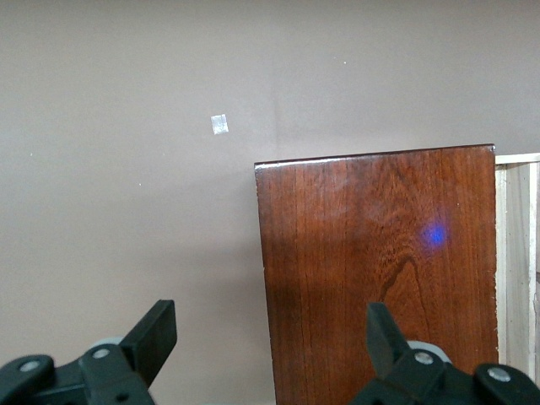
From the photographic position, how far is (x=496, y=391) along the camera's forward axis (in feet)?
0.291

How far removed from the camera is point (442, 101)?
0.541 m

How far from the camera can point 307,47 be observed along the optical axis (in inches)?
20.76

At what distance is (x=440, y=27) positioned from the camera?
52.9 centimetres

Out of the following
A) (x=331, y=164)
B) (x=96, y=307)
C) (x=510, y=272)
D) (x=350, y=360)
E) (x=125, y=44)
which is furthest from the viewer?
(x=96, y=307)

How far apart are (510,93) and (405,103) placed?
0.581 feet

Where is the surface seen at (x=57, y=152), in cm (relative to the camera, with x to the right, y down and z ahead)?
(-35.3, -8.9, 53.3)

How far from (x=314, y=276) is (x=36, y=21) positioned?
0.579 meters

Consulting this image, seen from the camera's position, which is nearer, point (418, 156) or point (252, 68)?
point (418, 156)

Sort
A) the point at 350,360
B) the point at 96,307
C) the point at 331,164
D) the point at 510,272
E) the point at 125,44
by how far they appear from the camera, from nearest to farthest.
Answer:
the point at 331,164 < the point at 350,360 < the point at 510,272 < the point at 125,44 < the point at 96,307

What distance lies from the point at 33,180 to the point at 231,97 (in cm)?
35.6

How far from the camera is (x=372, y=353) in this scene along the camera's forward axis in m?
0.139

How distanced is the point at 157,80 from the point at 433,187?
44.0 centimetres

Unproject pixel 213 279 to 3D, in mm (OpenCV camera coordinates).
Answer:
(-101, 126, 560)

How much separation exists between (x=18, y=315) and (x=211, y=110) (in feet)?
1.587

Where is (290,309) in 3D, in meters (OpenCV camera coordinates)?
(0.020, 0.112, 0.356)

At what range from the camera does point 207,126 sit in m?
0.535

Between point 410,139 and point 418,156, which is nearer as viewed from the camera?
point 418,156

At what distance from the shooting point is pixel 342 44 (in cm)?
52.8

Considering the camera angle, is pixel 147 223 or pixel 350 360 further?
pixel 147 223

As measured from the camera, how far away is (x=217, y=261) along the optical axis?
55.7cm

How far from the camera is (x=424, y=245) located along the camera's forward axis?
353mm

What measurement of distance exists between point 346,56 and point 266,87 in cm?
14.0
